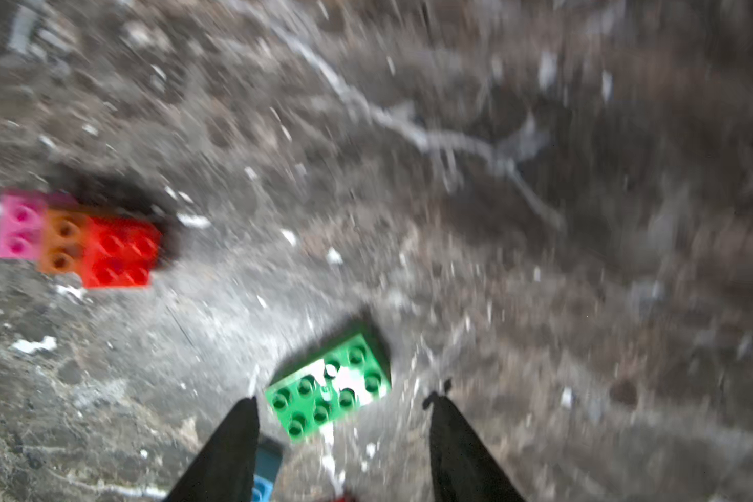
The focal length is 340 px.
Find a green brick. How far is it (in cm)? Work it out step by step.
Position in the image: (331, 386)
Endpoints: (278, 418), (382, 355)
Apparent span = sqrt((382 - 278)**2 + (418 - 355)**2) = 122 px
Real span ~ 6.6 cm
Distance from the camera = focal length * real span / apparent span = 340 * 6.6 / 122 = 18.4 cm
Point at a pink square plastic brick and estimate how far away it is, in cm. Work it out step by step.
Position in the image: (21, 205)
Endpoints: (31, 259), (37, 192)
Apparent span = sqrt((37 - 31)**2 + (259 - 192)**2) = 67 px
Real span ~ 3.4 cm
Distance from the camera = focal length * real span / apparent span = 340 * 3.4 / 67 = 17.3 cm
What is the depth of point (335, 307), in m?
0.20
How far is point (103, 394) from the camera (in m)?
0.22
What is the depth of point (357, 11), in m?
0.19
